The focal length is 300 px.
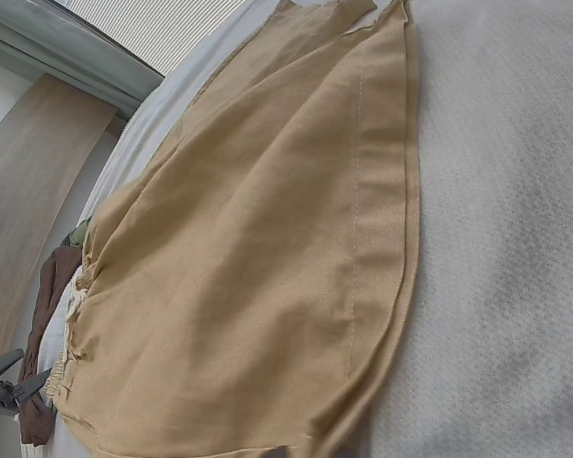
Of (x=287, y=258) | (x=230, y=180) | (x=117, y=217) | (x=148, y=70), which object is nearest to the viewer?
(x=287, y=258)

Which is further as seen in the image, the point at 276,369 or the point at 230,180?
the point at 230,180

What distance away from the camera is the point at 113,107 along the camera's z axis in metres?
1.302

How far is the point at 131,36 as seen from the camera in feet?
3.699

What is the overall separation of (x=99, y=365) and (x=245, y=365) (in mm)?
226

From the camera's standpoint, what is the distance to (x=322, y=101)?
134 millimetres

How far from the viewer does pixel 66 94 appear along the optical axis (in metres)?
1.131

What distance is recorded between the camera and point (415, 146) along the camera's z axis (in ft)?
0.382

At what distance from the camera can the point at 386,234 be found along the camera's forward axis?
0.338 ft

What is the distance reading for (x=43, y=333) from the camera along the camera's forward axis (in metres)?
0.419

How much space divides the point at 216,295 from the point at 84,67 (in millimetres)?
1453

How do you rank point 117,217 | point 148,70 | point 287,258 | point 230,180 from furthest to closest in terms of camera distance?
point 148,70, point 117,217, point 230,180, point 287,258

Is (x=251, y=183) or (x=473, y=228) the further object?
(x=251, y=183)

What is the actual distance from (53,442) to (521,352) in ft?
1.882

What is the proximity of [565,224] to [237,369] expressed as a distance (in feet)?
0.383

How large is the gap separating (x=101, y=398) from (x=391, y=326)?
252mm

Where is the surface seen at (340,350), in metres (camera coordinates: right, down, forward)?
(0.018, 0.040, 0.092)

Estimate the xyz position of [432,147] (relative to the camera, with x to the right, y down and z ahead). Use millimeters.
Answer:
(56, -33, 110)

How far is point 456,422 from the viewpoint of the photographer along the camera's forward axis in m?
0.060

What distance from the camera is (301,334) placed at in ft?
0.327

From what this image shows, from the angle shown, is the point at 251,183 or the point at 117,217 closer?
the point at 251,183

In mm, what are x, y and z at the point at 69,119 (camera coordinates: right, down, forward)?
(-916, -502, 1124)
